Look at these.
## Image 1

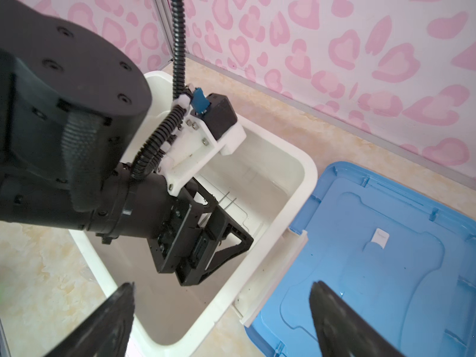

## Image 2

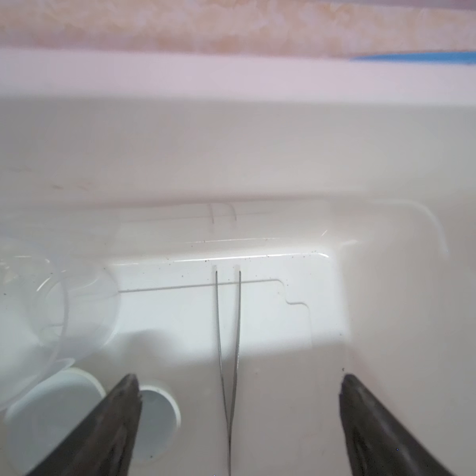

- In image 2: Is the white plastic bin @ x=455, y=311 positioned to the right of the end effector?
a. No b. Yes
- b
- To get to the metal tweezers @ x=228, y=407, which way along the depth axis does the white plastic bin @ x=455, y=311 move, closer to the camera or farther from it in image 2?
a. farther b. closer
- a
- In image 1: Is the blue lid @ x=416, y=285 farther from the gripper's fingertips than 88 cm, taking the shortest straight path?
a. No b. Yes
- a
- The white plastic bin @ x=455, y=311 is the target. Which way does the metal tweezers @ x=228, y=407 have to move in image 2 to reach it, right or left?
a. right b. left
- a
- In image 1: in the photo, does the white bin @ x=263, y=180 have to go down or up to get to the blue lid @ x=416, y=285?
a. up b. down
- b
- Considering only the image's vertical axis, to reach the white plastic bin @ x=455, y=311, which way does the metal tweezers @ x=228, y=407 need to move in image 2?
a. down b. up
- b
